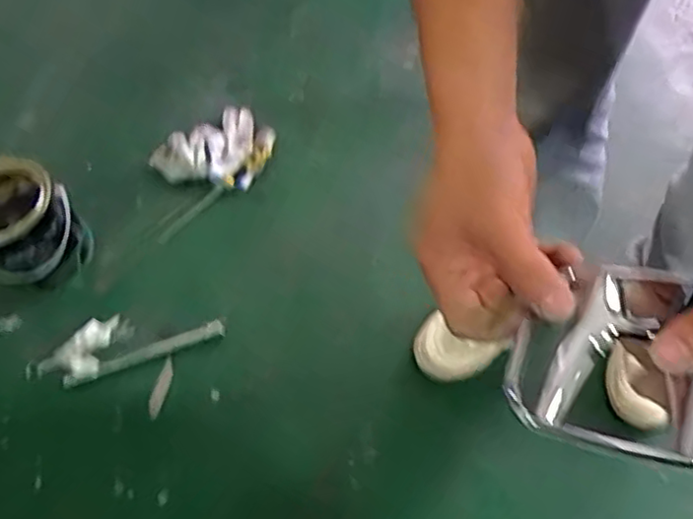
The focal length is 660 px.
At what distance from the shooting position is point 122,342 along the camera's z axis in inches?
40.03

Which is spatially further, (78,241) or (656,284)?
(78,241)

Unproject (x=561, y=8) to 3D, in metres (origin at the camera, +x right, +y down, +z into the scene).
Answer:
(0.181, -0.212, 0.549)

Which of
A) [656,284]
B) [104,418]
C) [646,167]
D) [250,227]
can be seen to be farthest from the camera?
[646,167]

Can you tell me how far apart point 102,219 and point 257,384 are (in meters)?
0.409

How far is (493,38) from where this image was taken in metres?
0.377

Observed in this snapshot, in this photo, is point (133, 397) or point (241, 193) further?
point (241, 193)

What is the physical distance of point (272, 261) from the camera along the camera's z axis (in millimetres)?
1043

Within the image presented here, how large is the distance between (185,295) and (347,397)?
0.300m

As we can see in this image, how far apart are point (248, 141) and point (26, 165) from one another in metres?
0.368

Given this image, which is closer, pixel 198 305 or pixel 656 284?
pixel 656 284

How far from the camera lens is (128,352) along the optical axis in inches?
39.86

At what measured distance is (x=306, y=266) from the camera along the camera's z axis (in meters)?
1.064

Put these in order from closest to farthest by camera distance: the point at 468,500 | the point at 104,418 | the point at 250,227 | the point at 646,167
the point at 468,500 < the point at 104,418 < the point at 250,227 < the point at 646,167

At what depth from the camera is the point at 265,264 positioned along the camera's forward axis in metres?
1.038

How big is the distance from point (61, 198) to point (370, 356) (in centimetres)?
54.8

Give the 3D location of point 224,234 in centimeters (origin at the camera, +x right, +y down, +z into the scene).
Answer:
(-20.1, -4.1, 109.0)

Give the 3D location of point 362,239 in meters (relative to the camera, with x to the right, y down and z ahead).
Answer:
(0.027, -0.033, 1.104)

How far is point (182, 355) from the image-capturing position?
1.010m

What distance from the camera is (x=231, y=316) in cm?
101.9

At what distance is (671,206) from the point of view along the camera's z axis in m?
0.803

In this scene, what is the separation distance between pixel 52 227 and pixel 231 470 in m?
0.458

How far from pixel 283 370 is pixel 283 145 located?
431 millimetres
